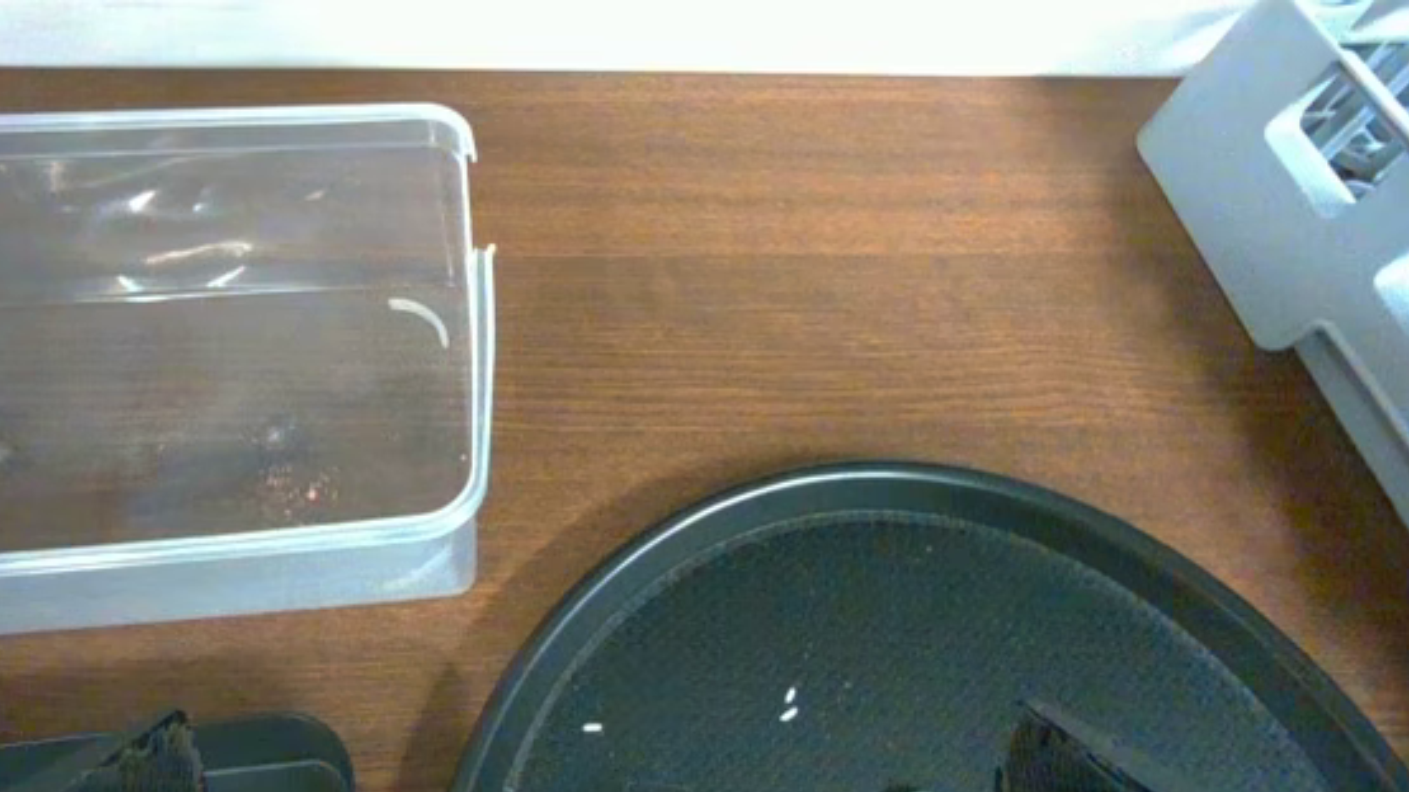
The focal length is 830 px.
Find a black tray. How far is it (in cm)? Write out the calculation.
Position in the image: (927, 595)
Edge pixels: (498, 689), (1336, 689)
Apparent size = 1336 - 498 = 838 px
Physical size: about 32.1 cm
Depth = focal length * physical size / apparent size = 830 * 32.1 / 838 = 31.8 cm
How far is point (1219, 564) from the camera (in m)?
0.362
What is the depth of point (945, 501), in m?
0.354
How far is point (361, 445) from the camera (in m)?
0.367
